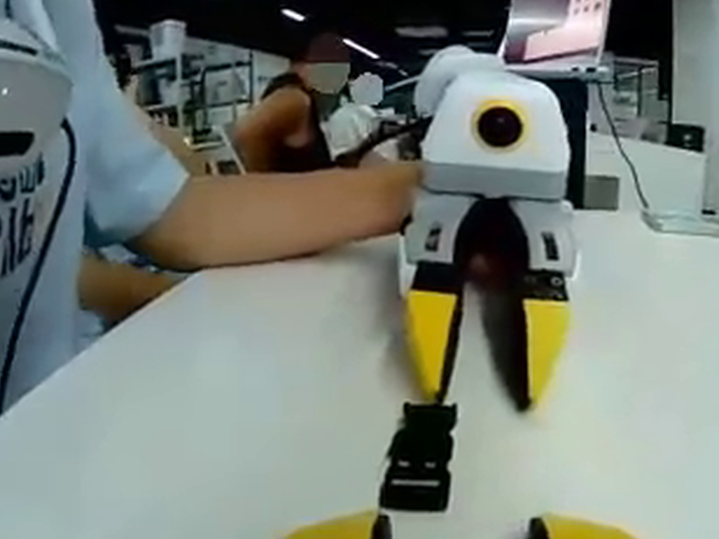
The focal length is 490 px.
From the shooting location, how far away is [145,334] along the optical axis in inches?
11.34

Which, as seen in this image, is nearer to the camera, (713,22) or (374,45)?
(713,22)

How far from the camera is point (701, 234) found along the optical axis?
1.351 feet

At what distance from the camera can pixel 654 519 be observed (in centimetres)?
11.1

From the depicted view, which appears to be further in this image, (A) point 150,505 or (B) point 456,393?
(B) point 456,393

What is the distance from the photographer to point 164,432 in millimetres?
187

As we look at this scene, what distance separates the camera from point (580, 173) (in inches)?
32.91

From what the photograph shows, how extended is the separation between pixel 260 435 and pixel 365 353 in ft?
0.250

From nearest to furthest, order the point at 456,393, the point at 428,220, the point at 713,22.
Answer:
the point at 456,393 < the point at 428,220 < the point at 713,22

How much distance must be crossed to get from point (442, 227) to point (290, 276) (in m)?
0.166

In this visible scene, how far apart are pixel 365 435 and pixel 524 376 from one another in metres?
0.071

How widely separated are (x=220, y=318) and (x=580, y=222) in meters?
0.372

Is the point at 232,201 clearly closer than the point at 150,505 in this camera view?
No

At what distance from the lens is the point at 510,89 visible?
20.4cm

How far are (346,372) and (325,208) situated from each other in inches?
7.06

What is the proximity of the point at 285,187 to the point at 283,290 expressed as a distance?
89 millimetres

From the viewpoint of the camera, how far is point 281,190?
0.384 m

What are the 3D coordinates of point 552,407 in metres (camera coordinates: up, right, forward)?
(-0.054, 0.075, 0.177)

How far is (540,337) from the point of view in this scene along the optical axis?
19.3cm

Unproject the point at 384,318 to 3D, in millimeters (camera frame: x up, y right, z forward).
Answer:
(-28, 14, 279)

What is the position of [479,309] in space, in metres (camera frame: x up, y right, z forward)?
(-0.023, 0.069, 0.276)

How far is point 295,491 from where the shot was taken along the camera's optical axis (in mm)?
149

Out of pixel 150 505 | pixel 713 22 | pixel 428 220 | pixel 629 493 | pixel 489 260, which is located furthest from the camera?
pixel 713 22
